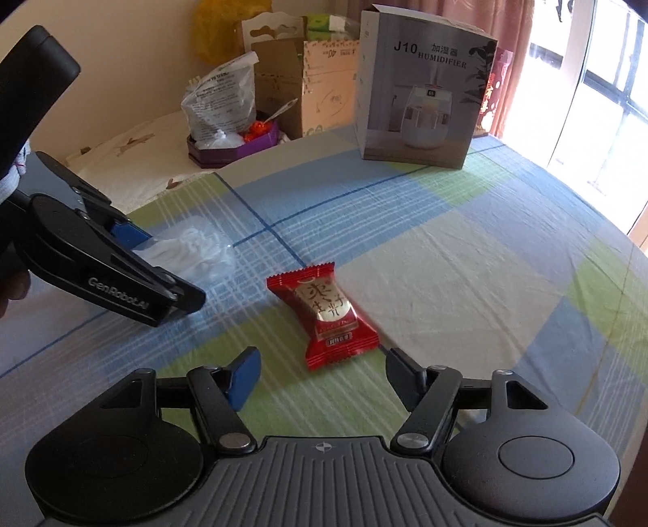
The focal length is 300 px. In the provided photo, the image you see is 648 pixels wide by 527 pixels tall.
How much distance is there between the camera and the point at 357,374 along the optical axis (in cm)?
18.3

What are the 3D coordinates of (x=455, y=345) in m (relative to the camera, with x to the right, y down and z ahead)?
(0.093, 0.046, 0.194)

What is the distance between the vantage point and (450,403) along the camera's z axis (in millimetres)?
72

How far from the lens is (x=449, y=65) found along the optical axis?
241 mm

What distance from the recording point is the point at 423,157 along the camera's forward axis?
0.339 meters

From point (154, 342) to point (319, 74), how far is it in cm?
103.5

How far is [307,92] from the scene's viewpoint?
35.28 inches

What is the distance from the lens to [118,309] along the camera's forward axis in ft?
0.374

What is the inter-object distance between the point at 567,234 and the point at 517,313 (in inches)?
7.27

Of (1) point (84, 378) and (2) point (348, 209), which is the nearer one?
(1) point (84, 378)

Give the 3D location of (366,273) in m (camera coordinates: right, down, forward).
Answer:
(0.034, -0.006, 0.233)

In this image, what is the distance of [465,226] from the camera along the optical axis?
0.276 m

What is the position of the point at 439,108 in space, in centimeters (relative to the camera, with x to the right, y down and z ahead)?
(13.1, -19.4, 28.5)

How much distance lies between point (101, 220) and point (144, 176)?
0.871 m

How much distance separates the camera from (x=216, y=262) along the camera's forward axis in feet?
0.679

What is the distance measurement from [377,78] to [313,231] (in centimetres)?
18.1

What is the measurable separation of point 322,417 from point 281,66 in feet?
3.523

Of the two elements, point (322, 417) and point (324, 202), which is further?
point (324, 202)

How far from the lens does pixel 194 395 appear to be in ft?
0.248

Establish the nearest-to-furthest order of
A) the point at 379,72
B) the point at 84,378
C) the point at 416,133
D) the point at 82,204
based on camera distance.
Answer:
the point at 82,204, the point at 84,378, the point at 379,72, the point at 416,133

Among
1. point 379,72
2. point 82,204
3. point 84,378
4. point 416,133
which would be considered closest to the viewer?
point 82,204

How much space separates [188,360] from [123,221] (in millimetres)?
111
